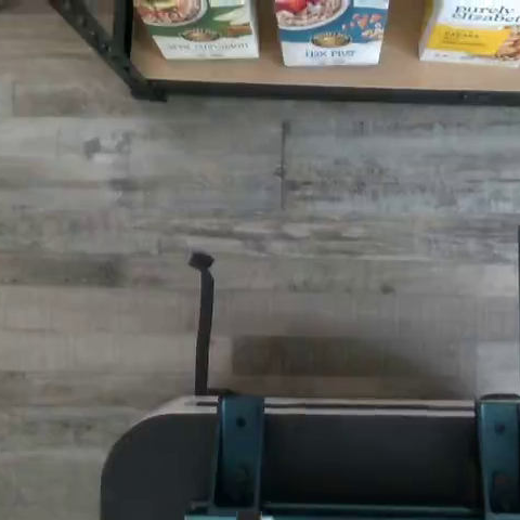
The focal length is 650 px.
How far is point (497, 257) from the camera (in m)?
0.94
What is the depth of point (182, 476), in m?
0.62
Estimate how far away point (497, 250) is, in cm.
94.5
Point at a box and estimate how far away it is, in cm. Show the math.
Position in the image: (323, 33)
Endpoints: (278, 33), (384, 33)
Apparent size = 384 - 278 = 106 px
Actual size ~ 12.5 cm
Depth = focal length * actual size / apparent size = 650 * 12.5 / 106 = 76.7 cm
